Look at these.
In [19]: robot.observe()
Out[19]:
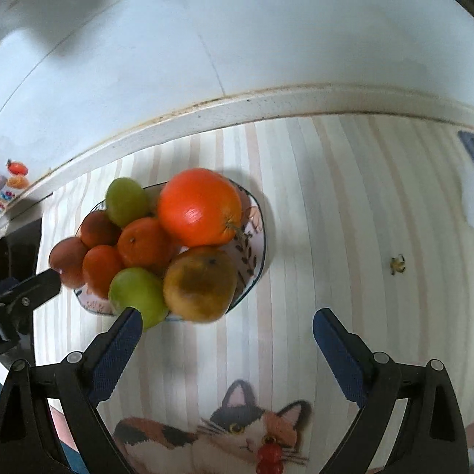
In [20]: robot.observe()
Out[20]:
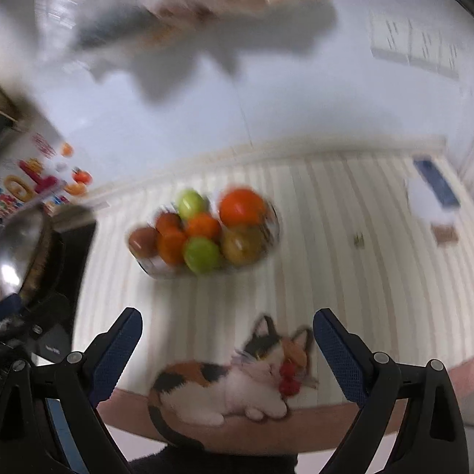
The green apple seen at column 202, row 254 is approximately 5.7 cm in width.
